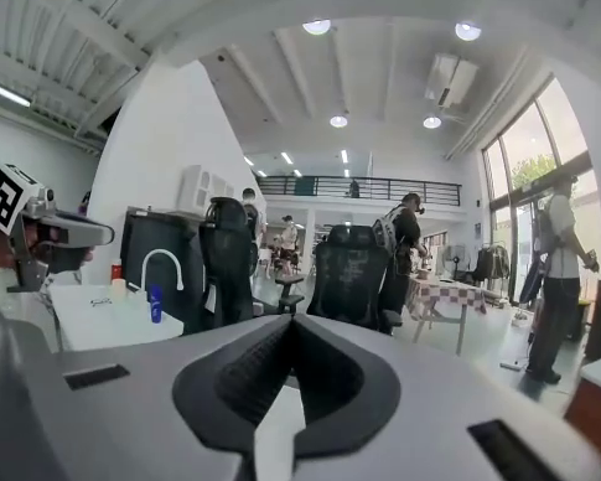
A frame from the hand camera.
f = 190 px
**If I'm looking through this camera, how far away is the spot at pixel (423, 253)? Roughly is fine.**
approximately 1.8 m

**Tell me the distance between the camera and the spot at pixel (350, 172). Roughly is fine.**
approximately 7.6 m

**is the spot at pixel (136, 134) behind the spot at pixel (405, 252) depth-wise
Yes or no?**
no

**Let me know the depth of the spot at pixel (255, 72). Roughly is fine.**
approximately 4.8 m

**So how far away from us is the spot at pixel (376, 97) in this picture? Roughly is fine.**
approximately 5.0 m

